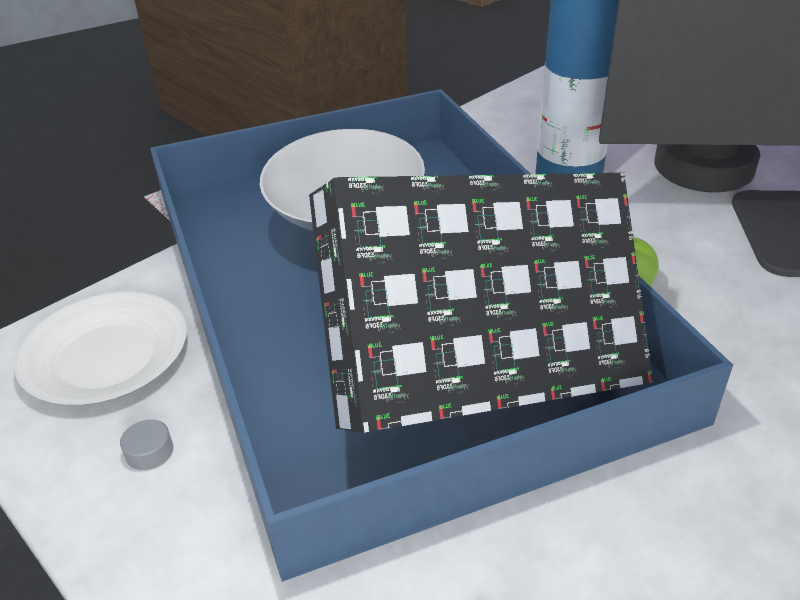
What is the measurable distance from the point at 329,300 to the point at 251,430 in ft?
0.577

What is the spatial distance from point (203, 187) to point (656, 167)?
0.603 m

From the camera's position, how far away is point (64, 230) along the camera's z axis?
7.063ft

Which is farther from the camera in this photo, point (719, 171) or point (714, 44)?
point (719, 171)

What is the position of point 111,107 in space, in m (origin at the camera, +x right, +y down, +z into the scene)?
(-1.009, -0.673, 2.747)

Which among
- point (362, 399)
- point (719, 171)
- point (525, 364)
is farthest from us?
point (719, 171)

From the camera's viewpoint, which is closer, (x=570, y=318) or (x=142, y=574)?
(x=142, y=574)

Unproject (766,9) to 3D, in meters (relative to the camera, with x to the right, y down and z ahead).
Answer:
(0.357, -0.283, 0.766)

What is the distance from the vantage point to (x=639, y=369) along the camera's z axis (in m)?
0.690

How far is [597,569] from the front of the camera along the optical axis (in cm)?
59.9

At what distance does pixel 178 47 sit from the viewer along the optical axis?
241.9cm

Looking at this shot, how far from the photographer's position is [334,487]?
26.03 inches

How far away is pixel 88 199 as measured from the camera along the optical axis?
2.275m

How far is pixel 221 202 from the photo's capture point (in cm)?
101.7

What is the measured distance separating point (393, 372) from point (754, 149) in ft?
2.237

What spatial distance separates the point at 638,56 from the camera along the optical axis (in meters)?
0.805

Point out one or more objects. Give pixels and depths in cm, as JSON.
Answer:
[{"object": "box", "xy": [475, 293], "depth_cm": 62.5}, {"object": "cylinder", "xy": [146, 444], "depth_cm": 68.1}]

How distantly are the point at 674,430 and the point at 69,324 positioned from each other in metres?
0.609
